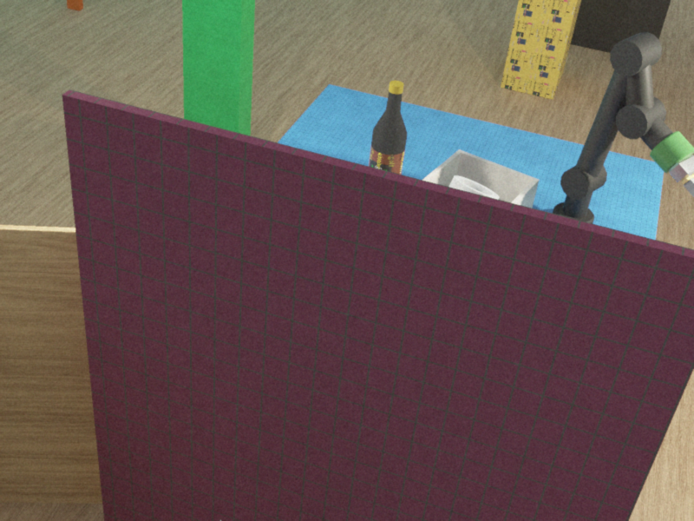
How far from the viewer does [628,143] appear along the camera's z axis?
387.1 centimetres

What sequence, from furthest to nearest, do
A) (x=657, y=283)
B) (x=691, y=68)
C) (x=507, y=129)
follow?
(x=691, y=68) → (x=507, y=129) → (x=657, y=283)

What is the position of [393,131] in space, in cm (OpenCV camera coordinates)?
(10.0, -27.7, 197.3)

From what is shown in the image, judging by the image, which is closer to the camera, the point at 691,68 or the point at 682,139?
the point at 682,139

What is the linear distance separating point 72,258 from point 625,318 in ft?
3.350

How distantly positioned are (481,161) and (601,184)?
10.61 inches

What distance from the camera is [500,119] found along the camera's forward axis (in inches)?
155.21

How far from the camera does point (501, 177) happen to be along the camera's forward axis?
2.071 metres

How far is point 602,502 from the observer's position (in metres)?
1.428

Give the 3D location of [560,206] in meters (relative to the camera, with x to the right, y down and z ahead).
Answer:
(0.492, -0.125, 2.116)

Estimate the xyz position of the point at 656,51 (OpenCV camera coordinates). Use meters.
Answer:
(0.617, -0.416, 1.834)

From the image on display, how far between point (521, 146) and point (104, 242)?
128.6 cm

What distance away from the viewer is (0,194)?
3.137 metres

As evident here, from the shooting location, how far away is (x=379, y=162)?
2.014m

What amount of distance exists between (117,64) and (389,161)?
7.820 feet

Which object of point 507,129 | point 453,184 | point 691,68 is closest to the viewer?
point 453,184

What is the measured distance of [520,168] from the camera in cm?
231.4

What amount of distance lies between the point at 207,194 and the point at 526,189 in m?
0.873

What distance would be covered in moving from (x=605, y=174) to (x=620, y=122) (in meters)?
0.174

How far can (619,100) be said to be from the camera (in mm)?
1888

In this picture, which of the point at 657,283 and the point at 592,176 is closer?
the point at 657,283

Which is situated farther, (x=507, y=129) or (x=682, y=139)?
(x=507, y=129)

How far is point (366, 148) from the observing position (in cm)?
231.9
